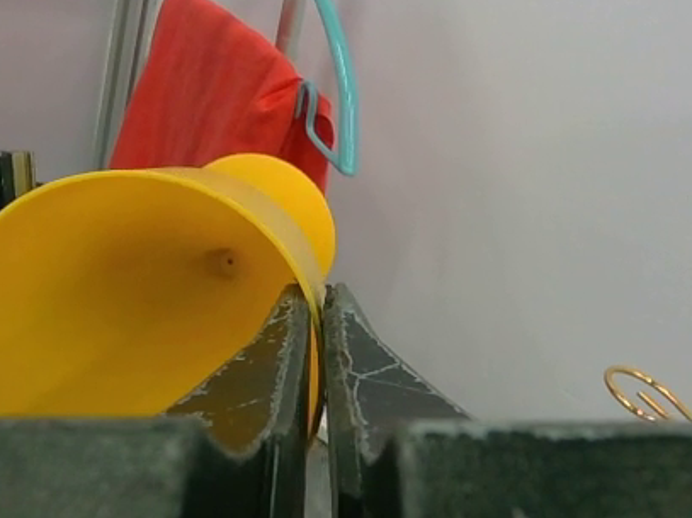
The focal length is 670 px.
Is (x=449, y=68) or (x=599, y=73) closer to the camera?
(x=599, y=73)

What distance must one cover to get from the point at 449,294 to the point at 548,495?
64.4 centimetres

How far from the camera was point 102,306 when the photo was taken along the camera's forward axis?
0.174 meters

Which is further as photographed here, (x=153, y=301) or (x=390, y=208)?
(x=390, y=208)

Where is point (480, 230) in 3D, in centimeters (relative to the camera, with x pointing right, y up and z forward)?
(12.7, 2.8, 63.5)

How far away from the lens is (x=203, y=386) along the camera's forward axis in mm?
88

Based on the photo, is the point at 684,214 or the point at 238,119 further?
the point at 684,214

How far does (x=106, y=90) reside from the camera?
2.539 ft

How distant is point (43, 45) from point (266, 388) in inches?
27.62

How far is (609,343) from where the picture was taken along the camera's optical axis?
0.613m

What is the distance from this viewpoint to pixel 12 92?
0.666 meters

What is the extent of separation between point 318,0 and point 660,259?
0.365m

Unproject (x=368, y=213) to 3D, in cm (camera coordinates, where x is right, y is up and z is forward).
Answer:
(2.2, 4.8, 68.5)

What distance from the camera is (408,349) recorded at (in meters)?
0.710

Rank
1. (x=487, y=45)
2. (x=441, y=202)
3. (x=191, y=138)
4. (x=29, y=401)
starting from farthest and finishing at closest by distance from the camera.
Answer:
(x=441, y=202) → (x=487, y=45) → (x=191, y=138) → (x=29, y=401)

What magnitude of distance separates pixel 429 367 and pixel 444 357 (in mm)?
23

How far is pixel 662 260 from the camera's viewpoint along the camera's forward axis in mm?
571

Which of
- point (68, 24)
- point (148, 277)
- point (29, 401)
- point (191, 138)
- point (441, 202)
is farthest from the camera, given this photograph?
point (68, 24)

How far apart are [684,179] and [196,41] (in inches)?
16.48

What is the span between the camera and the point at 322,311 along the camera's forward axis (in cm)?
12.9

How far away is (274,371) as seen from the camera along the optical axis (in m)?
0.093

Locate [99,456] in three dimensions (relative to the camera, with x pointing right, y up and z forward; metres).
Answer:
(-0.012, -0.010, 0.034)

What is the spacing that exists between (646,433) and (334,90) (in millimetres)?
654
